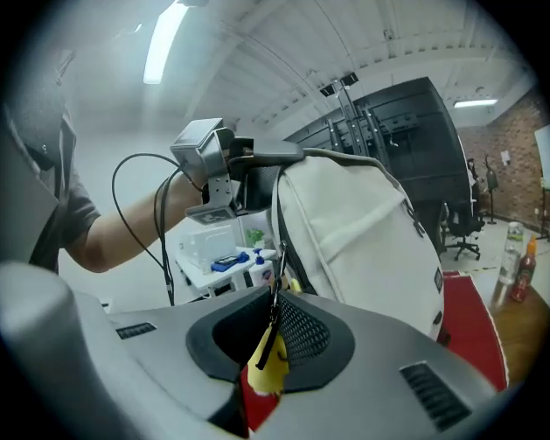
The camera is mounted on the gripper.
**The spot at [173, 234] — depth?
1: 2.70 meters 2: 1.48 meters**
2: 1.48 meters

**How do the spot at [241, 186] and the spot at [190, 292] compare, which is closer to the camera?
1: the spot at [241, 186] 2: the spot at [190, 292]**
1: the spot at [241, 186]

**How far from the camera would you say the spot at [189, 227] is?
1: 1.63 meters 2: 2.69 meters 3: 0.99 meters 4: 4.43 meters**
1: 1.63 meters

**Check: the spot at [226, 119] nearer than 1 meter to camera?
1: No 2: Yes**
1: No

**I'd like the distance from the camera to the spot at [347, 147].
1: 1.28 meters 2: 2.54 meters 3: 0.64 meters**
3: 0.64 meters

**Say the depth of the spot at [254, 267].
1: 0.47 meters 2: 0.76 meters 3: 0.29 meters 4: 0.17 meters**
1: 0.47 meters

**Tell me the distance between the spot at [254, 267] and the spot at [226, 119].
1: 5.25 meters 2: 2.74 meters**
2: 2.74 meters

